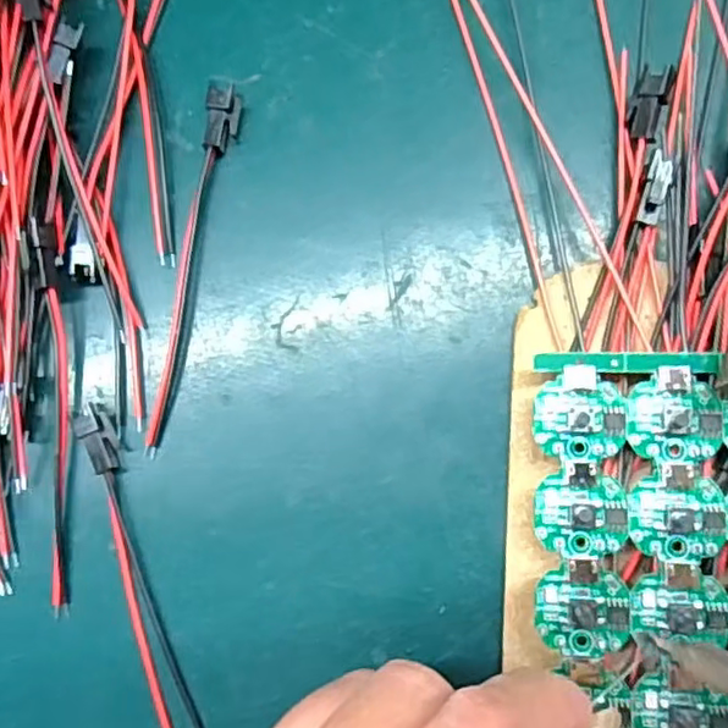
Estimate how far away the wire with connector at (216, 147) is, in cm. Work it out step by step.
Endpoints: (223, 83), (158, 444)
True size ≈ 9.9 cm
Size in pixels = √((223 - 158)² + (444 - 83)²) = 367 px
Focal length ≈ 740 px
Distance = focal length × true size / size in pixels = 740 × 9.9 / 367 = 20.0 cm
